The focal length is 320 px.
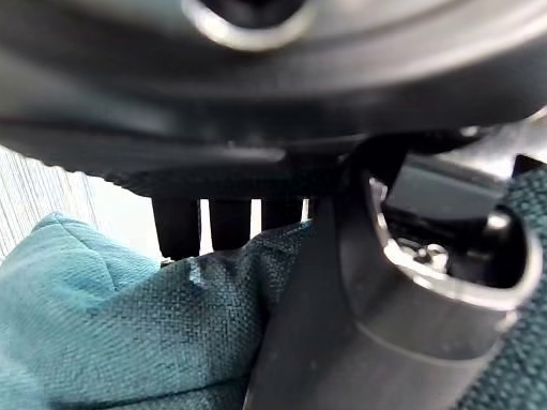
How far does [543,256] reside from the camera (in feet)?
0.255

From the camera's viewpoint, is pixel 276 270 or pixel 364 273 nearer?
pixel 364 273

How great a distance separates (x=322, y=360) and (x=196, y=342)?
0.097ft

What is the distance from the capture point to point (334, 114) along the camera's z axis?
0.179 ft

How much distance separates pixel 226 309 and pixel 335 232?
3.3 centimetres

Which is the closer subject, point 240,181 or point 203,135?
point 203,135

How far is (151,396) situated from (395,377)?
0.176ft

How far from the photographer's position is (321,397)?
6.8 centimetres

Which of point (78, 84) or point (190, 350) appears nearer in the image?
point (78, 84)

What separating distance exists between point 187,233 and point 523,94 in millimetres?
104

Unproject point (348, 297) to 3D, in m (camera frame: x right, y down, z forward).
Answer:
(0.014, 0.018, 0.062)

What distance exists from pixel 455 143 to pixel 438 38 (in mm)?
22

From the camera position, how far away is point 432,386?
2.43 inches

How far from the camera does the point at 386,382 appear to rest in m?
0.062

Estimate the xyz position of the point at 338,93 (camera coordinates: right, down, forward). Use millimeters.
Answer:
(10, -17, 51)

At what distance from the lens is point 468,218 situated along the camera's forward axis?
6.5 centimetres

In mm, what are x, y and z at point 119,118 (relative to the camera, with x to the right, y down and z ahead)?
(-25, -14, 53)

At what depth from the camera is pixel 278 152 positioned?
0.063 meters

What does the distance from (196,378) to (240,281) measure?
2.5 cm

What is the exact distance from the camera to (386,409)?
6.5cm

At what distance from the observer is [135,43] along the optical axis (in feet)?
0.152
